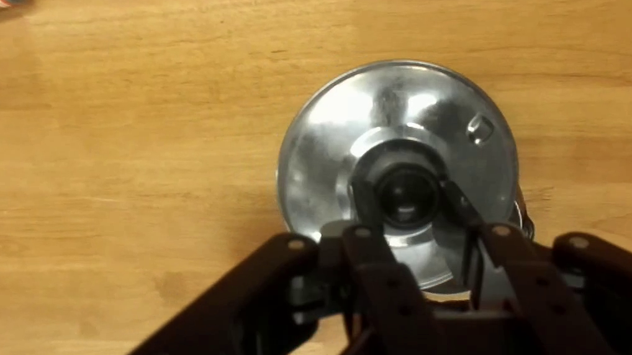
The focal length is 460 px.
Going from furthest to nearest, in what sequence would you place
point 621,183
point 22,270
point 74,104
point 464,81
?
point 22,270 → point 74,104 → point 621,183 → point 464,81

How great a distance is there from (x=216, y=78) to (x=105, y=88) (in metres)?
0.093

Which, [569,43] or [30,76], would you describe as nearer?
[569,43]

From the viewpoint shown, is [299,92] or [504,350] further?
[299,92]

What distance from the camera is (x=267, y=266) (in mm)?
110

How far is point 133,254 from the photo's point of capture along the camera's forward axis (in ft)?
1.392

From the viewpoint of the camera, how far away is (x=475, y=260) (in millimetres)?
135

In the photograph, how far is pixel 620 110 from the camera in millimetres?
336

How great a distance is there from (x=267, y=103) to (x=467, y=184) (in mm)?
221

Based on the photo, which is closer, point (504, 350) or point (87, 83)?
point (504, 350)

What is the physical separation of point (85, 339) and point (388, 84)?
0.438 metres

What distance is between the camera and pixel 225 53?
13.90 inches

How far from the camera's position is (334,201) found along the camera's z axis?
17.7 cm

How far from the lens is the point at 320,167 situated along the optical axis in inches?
6.90

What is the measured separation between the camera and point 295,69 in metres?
0.351

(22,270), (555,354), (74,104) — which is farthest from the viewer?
(22,270)

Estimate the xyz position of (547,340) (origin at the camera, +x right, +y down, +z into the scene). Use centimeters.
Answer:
(4.1, 2.9, 8.1)

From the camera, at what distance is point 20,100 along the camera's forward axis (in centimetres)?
38.5

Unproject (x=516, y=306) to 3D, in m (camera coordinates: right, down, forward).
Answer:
(0.043, 0.027, 0.096)

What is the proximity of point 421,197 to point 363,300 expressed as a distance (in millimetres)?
74

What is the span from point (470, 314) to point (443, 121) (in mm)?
88

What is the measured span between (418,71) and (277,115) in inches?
8.33

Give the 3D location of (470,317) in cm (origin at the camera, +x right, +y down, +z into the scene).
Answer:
(3.3, 3.0, 9.7)
